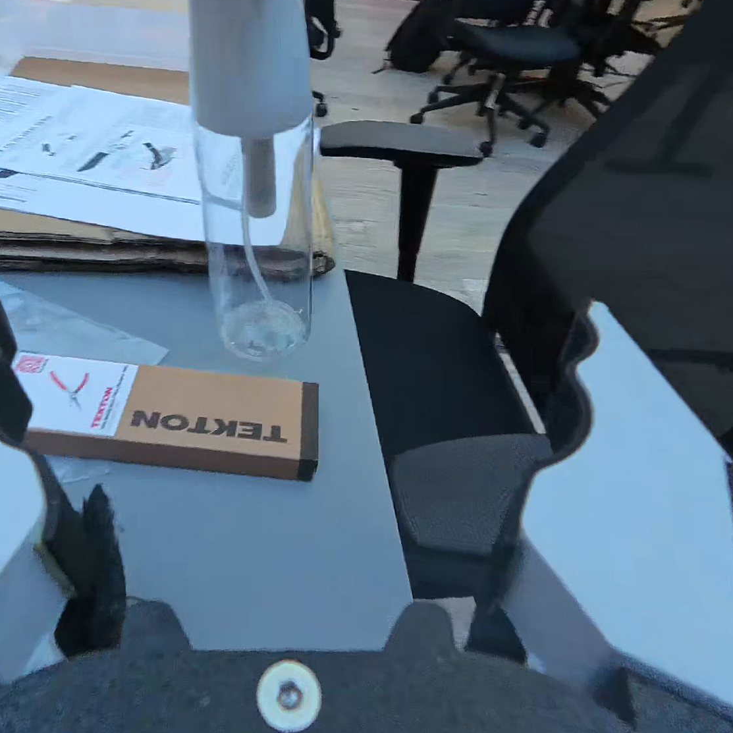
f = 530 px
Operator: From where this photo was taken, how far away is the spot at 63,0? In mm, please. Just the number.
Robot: 570
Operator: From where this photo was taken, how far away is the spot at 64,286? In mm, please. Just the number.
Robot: 409
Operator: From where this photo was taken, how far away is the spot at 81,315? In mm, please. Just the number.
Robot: 390
